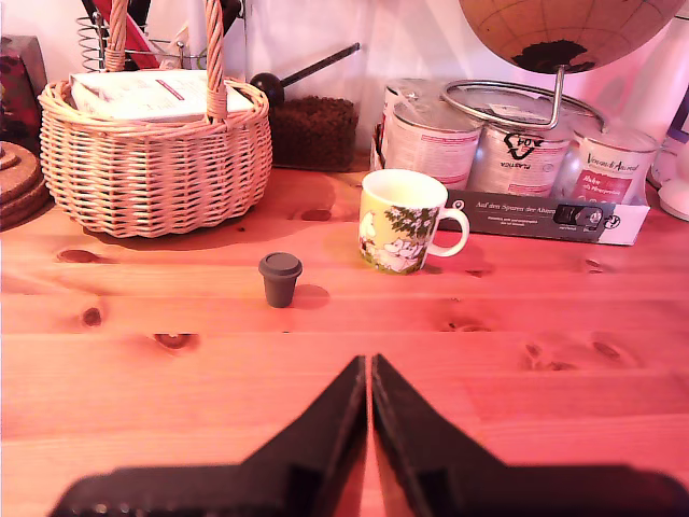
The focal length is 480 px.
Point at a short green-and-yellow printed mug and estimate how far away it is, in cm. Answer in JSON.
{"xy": [401, 221], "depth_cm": 43.9}
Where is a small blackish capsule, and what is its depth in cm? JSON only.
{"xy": [281, 278], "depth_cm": 38.8}
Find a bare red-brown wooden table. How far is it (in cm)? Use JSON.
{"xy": [560, 324], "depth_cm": 44.3}
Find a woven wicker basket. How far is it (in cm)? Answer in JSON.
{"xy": [156, 162], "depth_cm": 41.7}
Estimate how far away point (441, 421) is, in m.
0.091
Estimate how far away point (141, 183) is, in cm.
42.2
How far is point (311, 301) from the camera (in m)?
0.430
